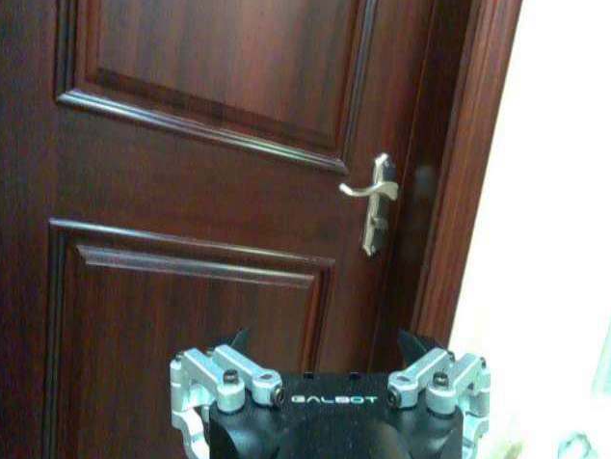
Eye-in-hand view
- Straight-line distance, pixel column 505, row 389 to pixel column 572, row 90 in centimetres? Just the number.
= 48
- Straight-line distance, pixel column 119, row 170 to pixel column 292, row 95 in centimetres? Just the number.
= 28
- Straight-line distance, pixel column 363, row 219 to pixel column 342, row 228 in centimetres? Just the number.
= 5
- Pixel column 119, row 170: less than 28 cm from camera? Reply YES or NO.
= NO
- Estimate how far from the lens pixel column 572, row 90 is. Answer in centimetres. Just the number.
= 59
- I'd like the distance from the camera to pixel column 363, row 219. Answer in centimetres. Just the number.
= 61
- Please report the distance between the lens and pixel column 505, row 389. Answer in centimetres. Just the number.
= 68
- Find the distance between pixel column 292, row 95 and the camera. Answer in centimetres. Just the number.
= 53
